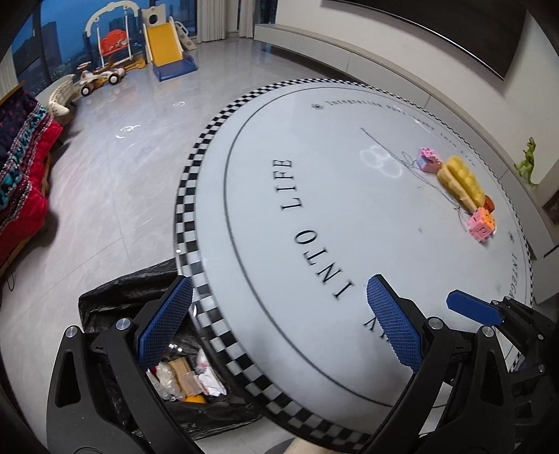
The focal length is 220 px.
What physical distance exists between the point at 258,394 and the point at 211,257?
0.129 metres

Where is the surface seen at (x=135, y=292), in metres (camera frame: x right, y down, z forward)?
(-0.288, 0.135, 0.340)

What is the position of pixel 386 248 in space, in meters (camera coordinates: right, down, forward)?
(0.117, 0.027, 0.220)

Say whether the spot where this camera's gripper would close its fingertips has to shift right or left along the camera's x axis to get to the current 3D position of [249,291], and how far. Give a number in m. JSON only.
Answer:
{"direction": "left", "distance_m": 0.028}

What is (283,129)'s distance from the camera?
310 mm

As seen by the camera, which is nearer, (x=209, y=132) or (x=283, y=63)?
(x=209, y=132)

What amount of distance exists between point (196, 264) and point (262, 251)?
0.064 meters

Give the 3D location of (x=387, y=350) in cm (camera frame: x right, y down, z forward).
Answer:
(10.0, 11.9, 16.0)

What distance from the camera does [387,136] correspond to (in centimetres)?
34.9

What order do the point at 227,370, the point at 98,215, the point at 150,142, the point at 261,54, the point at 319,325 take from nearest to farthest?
the point at 227,370
the point at 319,325
the point at 98,215
the point at 150,142
the point at 261,54

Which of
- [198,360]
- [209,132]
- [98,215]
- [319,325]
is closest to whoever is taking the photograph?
[319,325]

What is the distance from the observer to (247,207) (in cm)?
22.6

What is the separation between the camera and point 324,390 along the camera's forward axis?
138mm

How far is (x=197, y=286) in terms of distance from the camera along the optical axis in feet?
0.575

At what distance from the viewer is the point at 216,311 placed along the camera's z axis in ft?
0.546

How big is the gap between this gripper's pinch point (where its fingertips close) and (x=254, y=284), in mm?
61

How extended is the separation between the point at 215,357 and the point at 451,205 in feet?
1.271

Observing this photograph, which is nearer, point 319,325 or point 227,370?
point 227,370

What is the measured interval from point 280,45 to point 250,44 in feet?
3.326

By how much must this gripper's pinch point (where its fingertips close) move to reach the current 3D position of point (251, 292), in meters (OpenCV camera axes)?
(-0.026, 0.024, 0.049)

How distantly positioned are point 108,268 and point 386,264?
77.3cm

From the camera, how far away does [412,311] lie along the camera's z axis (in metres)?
0.073

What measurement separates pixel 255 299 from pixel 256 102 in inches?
13.32

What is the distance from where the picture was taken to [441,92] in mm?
968

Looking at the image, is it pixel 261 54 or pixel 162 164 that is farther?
pixel 261 54

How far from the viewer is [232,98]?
113.8 cm

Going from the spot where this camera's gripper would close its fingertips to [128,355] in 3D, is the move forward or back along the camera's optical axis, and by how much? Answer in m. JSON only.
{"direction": "back", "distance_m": 0.083}
